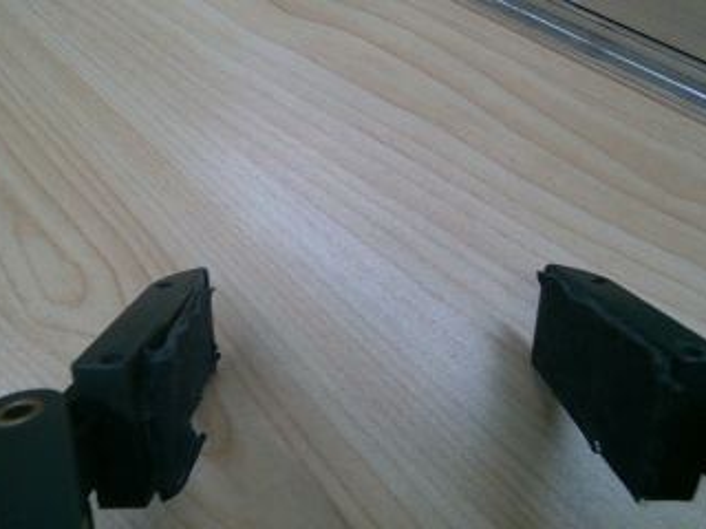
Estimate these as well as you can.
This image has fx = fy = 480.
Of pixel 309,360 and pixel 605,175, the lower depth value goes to pixel 309,360.
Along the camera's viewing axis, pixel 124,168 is thirteen centimetres out.
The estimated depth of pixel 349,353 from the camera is eleven centimetres.
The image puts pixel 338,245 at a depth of twelve centimetres.
